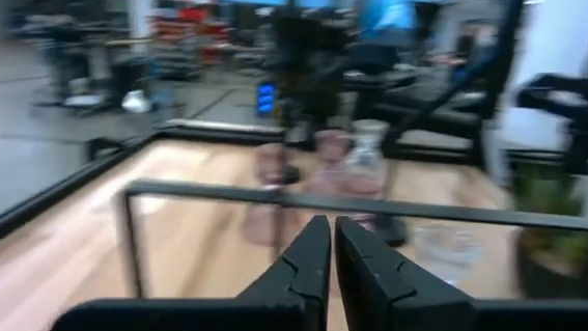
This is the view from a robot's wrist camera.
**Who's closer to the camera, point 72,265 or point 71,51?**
Pretty sure it's point 72,265.

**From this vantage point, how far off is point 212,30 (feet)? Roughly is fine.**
Roughly 11 ft from the viewpoint.

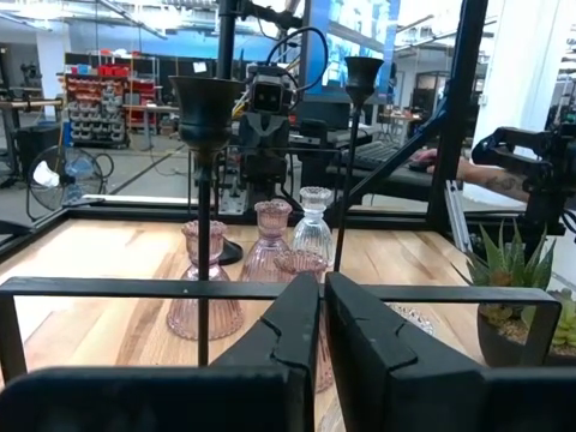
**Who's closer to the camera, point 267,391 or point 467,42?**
Pretty sure it's point 267,391.

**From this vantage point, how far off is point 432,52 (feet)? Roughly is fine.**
Roughly 12 ft from the viewpoint.

